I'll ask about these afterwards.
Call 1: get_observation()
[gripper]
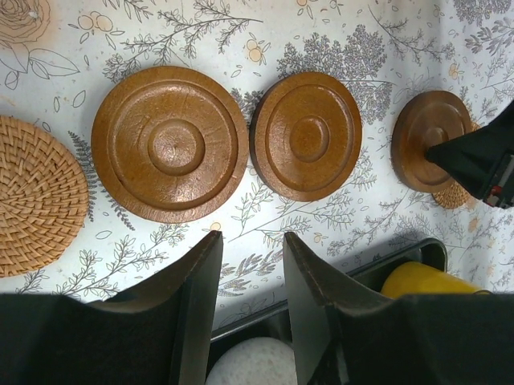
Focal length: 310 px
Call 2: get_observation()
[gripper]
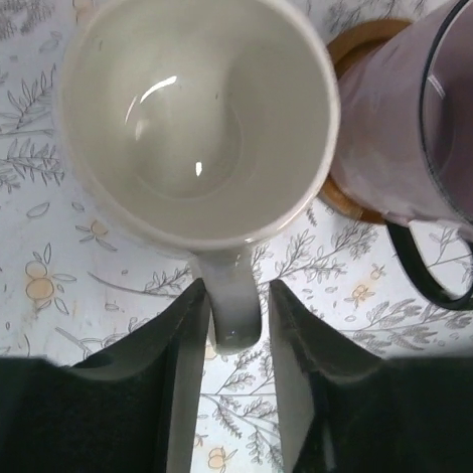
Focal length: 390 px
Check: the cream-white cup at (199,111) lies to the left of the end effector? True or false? true
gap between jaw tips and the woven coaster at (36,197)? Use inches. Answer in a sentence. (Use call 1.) Distance is 5.6 inches.
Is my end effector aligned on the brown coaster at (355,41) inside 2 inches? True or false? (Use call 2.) false
